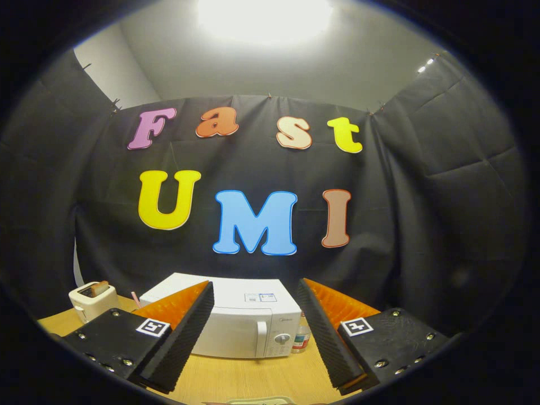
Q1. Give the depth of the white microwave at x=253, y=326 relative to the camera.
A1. approx. 33.7 centimeters

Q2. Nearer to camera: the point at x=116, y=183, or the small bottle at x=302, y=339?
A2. the small bottle at x=302, y=339

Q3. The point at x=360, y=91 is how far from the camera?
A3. approx. 162.3 centimeters

